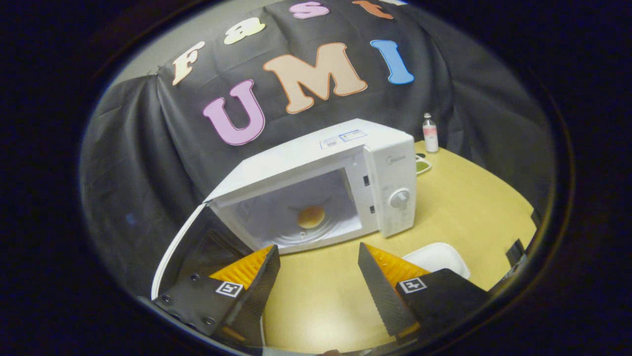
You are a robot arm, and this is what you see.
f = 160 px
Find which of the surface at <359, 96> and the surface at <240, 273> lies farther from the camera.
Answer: the surface at <359, 96>
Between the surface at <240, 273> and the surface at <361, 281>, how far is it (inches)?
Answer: roughly 10.9 inches
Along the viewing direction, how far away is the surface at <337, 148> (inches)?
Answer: roughly 10.2 inches
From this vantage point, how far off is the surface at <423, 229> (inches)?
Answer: roughly 11.6 inches
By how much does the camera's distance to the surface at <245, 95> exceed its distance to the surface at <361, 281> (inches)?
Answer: roughly 10.1 inches
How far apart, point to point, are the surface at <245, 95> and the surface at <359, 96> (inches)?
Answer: roughly 18.6 inches
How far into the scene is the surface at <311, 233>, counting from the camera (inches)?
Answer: roughly 14.7 inches
